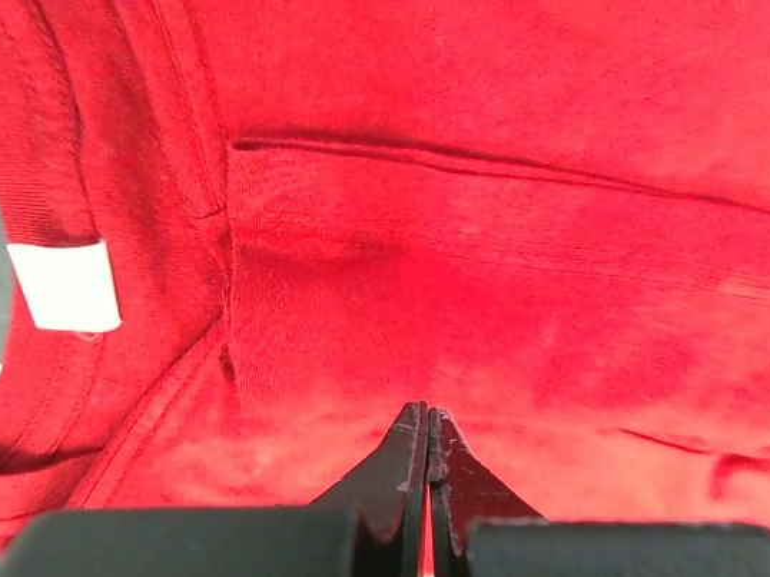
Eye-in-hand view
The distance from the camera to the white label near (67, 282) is 15 cm.
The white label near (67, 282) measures 2 cm across.
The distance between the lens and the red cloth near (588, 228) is 16 cm.
